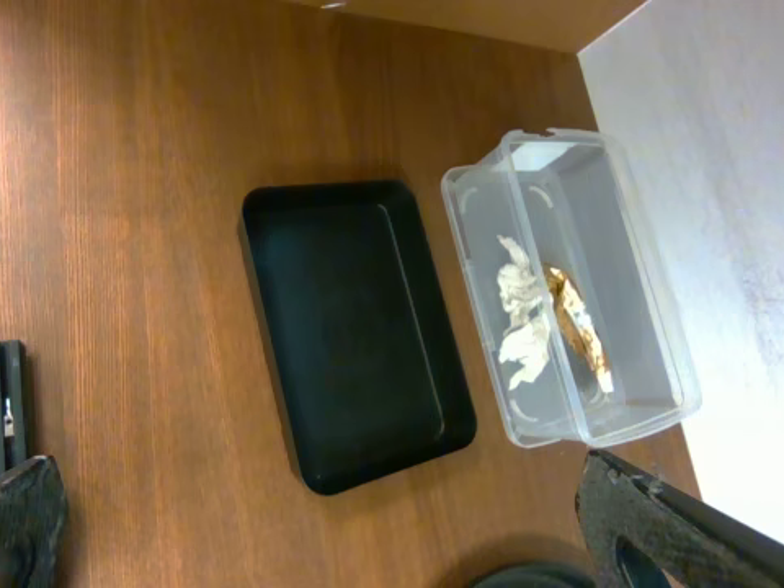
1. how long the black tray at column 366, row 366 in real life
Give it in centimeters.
28.0 centimeters
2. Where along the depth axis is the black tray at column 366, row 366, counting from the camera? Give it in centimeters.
51.1 centimeters
